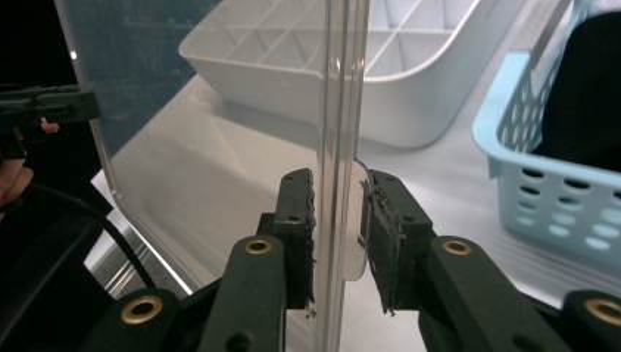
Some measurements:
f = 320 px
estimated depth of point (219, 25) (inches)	7
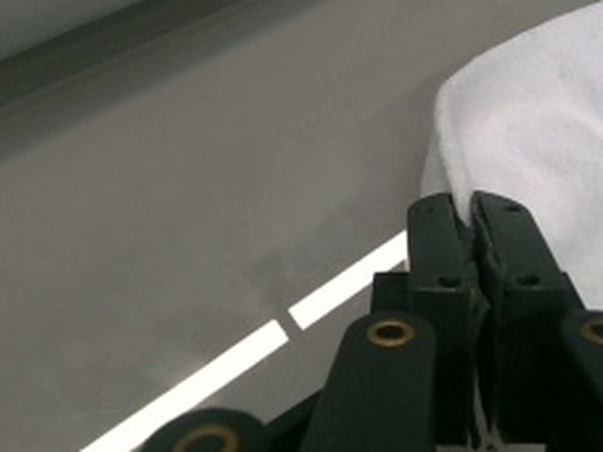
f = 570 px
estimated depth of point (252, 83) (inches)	6
